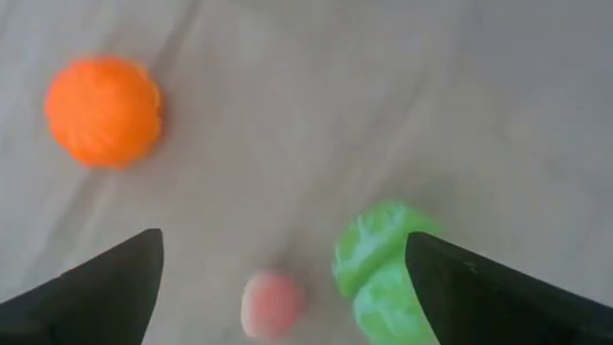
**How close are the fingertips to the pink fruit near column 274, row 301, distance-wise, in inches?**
The gap is 2.6 inches.

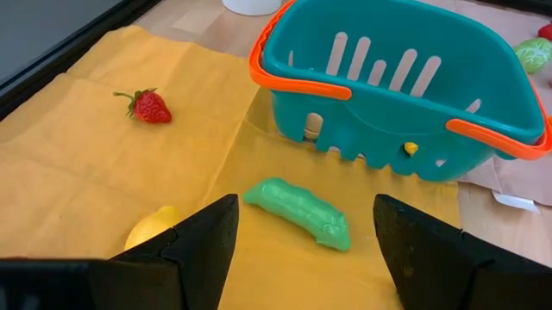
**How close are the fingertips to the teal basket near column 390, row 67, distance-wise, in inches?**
The gap is 10.6 inches.

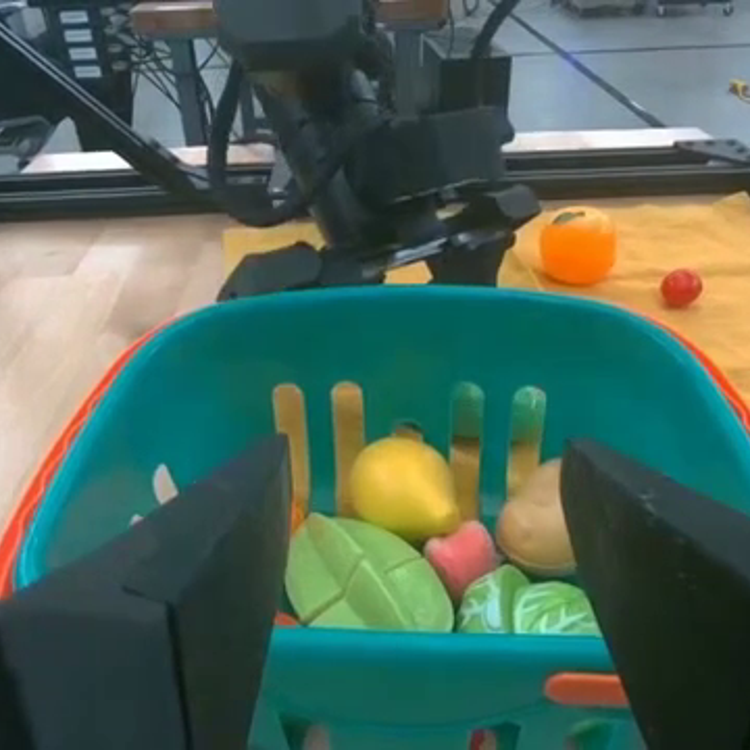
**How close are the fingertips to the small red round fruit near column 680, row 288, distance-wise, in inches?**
The gap is 15.8 inches.

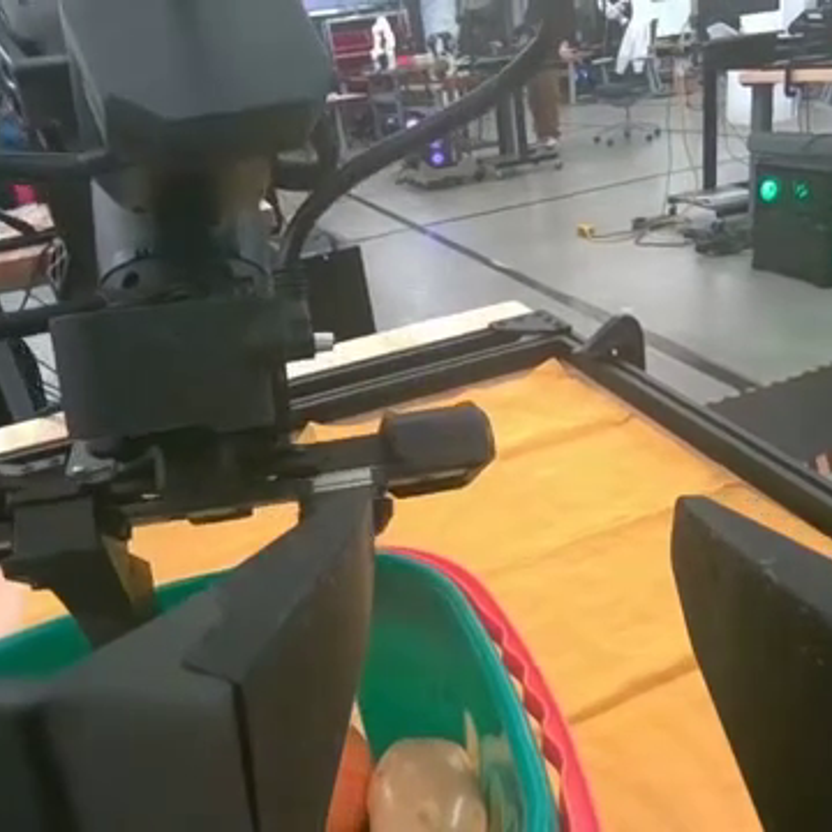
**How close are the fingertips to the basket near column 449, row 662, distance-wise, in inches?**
The gap is 7.2 inches.

